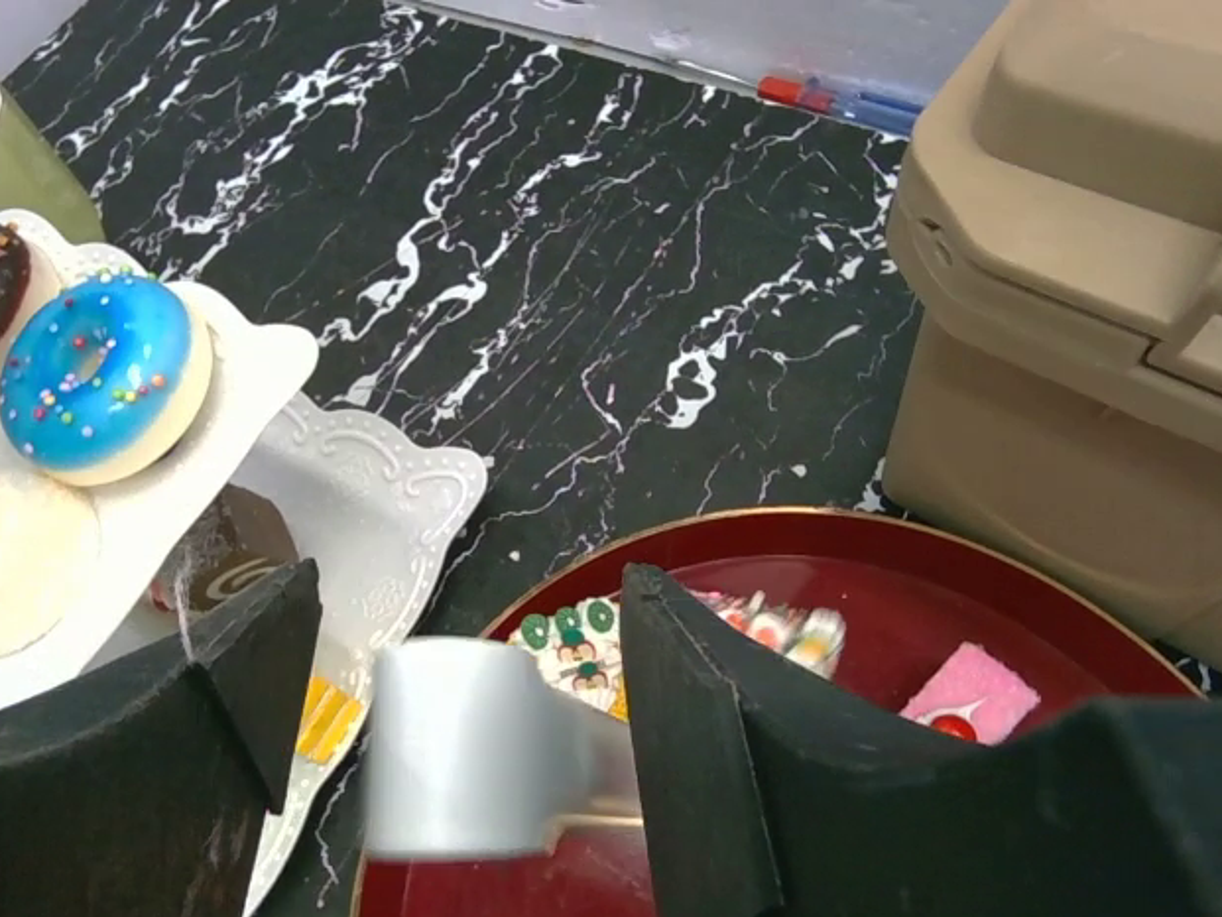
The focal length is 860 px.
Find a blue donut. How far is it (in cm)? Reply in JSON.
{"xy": [97, 355], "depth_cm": 24.9}
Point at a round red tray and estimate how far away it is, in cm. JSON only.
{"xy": [925, 591], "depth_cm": 32.2}
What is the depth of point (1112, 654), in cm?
28.9
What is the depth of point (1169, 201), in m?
0.165
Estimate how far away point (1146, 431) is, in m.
0.213
